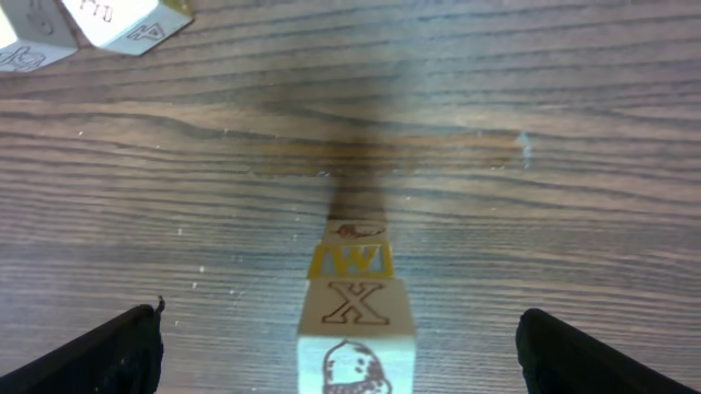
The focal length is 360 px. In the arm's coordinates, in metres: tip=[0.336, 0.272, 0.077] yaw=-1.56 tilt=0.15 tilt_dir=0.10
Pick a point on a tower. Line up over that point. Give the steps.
Tower: at (353, 301)
Where the gripper would land: (346, 325)
Offset right in the picture ≈ 0.002 m
Offset up in the picture ≈ 0.002 m
Picture right, in the arm's axes = (cos(yaw), sin(yaw)) = (cos(-1.56), sin(-1.56)) = (0.011, -1.000)
Picture up, in the arm's axes = (-sin(yaw), cos(yaw)) = (1.000, 0.011)
Move = offset right × picture right + offset up × picture up = 0.002 × (0.011, -1.000) + 0.002 × (1.000, 0.011) = (0.002, -0.002) m
Goal = tip + move = (0.336, 0.272) + (0.002, -0.002) = (0.338, 0.270) m
Length of the move = √(0.002² + (-0.002)²) = 0.003 m
Already lined up (within 0.02 m)? 0.003 < 0.02, so yes
